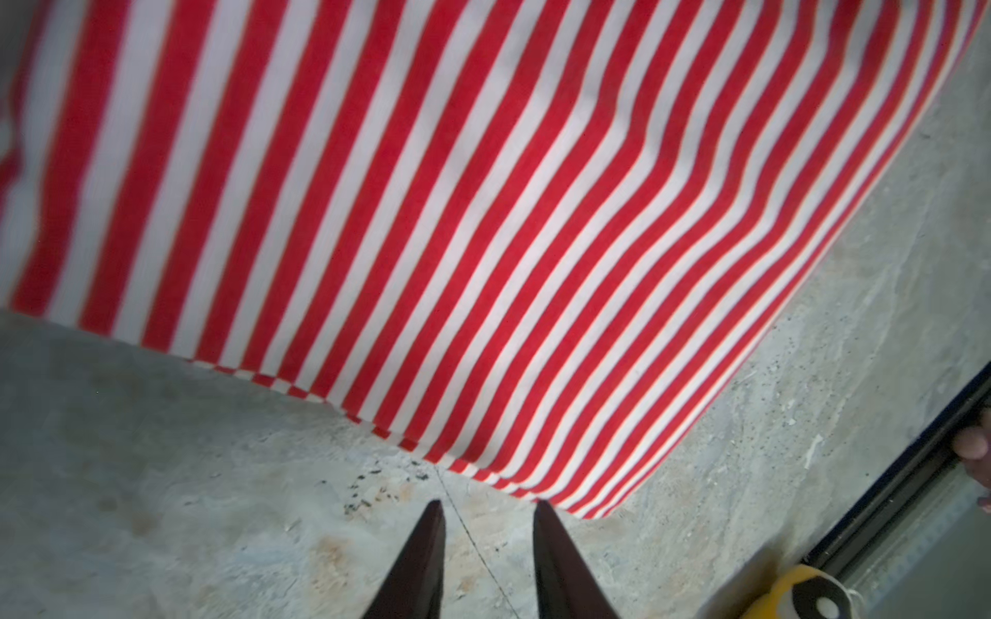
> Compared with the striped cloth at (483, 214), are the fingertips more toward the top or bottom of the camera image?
bottom
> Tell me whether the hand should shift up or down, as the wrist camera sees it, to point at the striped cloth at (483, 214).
up
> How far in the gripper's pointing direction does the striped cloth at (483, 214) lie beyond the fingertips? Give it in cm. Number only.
3.9
